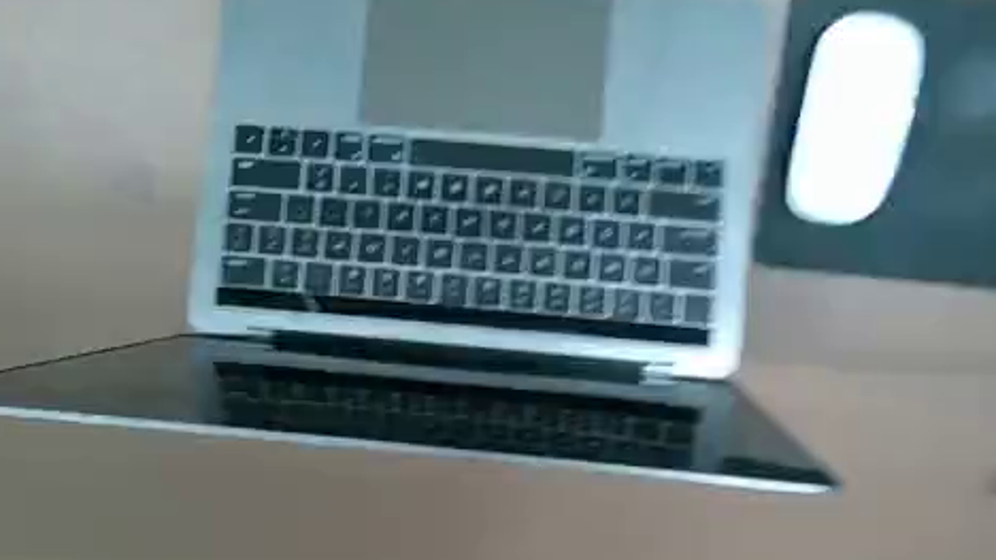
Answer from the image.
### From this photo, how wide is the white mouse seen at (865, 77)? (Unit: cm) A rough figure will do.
Around 6 centimeters across.

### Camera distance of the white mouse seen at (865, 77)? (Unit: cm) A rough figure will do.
I'd estimate 45 centimeters.

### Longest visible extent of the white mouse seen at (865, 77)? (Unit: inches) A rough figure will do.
I'd say 5 inches.

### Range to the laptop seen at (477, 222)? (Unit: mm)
The camera is 454 millimeters from the laptop seen at (477, 222).

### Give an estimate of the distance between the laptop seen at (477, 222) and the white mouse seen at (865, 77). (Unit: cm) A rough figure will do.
Somewhere around 23 centimeters.

